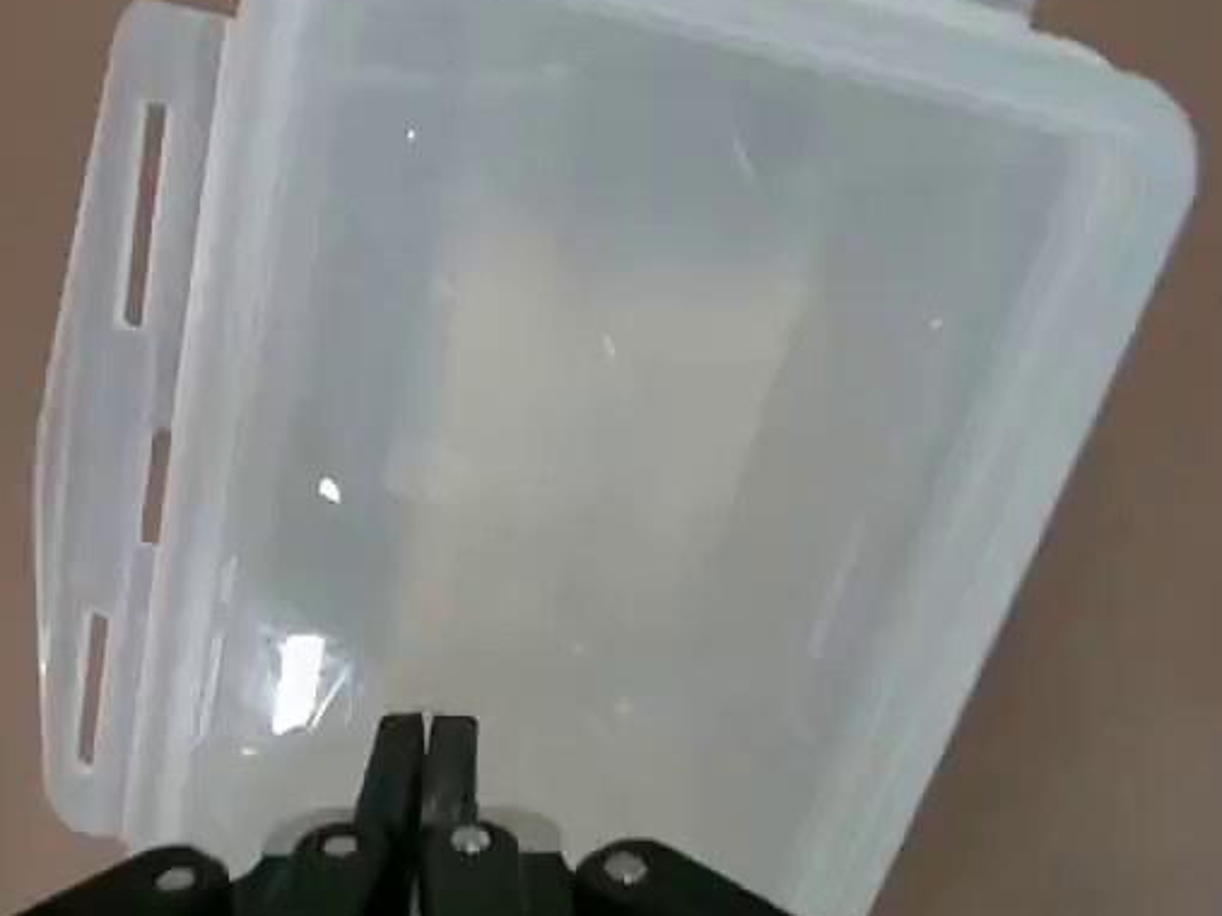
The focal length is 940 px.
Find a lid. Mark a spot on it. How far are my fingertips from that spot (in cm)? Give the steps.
Where the fingertips would meet: at (431, 757), depth ≈ 15.6 cm
Lid: at (627, 365), depth ≈ 25.0 cm
Forward = object depth - fingertip depth = 25.0 - 15.6 = 9.4 cm
Right of the fingertips ≈ 4.7 cm
Down from the fingertips ≈ -7.2 cm
Total distance = sqrt(forward^2 + right^2 + down^2) = sqrt(9.4^2 + 4.7^2 + (-7.2)^2) = 12.7 cm
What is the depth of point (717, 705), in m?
0.28
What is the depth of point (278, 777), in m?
0.29
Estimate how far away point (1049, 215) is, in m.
0.22
